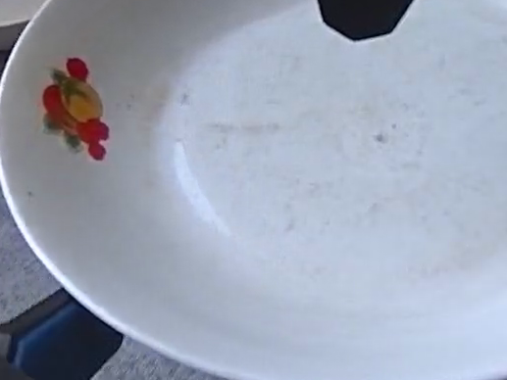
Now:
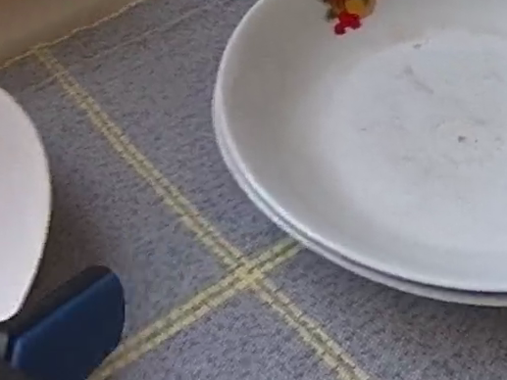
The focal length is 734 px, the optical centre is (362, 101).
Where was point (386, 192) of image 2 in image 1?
out of view
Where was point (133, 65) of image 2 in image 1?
out of view
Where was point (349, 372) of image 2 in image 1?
out of view
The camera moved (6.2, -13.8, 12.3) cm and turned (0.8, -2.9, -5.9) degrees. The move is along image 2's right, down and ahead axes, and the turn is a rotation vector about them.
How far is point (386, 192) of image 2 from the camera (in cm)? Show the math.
In image 1: out of view, so can't triangulate
Depth ≈ 25.2 cm
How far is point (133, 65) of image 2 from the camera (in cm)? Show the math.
In image 1: out of view, so can't triangulate
Depth ≈ 30.6 cm
